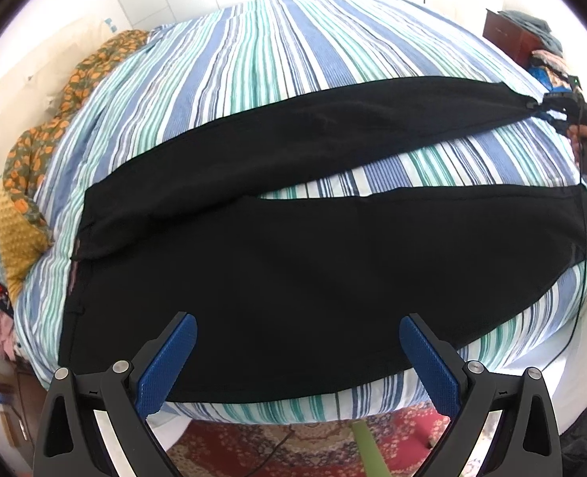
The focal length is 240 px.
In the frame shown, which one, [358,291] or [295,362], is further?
[358,291]

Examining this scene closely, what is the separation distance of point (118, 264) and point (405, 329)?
344mm

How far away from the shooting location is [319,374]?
0.584ft

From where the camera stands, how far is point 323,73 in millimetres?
383

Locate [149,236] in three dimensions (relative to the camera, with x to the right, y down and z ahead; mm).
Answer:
(-192, -3, 285)

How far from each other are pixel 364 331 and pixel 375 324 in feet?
0.04

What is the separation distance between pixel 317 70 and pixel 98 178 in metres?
0.50

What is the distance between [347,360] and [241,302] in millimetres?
111

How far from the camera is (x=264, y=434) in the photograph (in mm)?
544

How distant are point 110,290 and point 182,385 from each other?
16.9 centimetres

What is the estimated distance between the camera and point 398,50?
39.8 centimetres

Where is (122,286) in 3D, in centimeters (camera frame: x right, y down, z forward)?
(-22.5, 6.1, 25.9)

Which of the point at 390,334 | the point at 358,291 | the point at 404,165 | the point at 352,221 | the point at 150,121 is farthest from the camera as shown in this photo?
the point at 150,121

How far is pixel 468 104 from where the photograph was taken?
0.990 feet

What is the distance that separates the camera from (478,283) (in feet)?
0.61

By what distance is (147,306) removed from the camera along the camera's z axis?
24.1 cm

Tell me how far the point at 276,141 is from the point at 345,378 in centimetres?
29.5

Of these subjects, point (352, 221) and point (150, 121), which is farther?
point (150, 121)

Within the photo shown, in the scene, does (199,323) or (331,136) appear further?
(331,136)

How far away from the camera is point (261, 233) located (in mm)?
255

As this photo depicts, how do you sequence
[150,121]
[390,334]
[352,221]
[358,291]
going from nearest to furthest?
1. [390,334]
2. [358,291]
3. [352,221]
4. [150,121]

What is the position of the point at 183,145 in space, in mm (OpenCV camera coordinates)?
(-183, -155, 355)

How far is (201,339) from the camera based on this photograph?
21.4 centimetres
